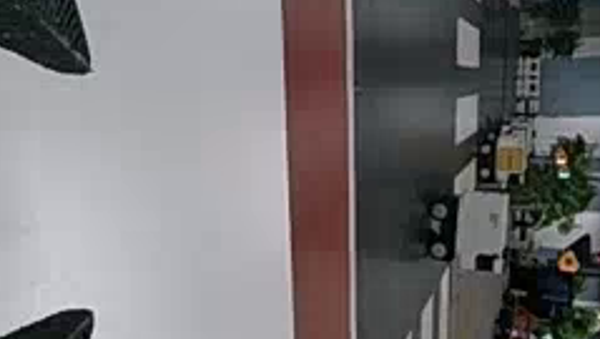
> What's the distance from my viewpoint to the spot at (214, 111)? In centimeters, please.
43.1 cm
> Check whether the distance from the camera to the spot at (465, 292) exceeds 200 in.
yes
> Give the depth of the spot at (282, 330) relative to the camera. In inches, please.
21.6 in
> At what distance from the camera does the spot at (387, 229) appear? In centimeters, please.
399.1 cm
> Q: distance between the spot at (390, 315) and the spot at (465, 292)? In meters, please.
3.826 m
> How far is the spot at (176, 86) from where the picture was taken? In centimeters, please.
38.7 cm
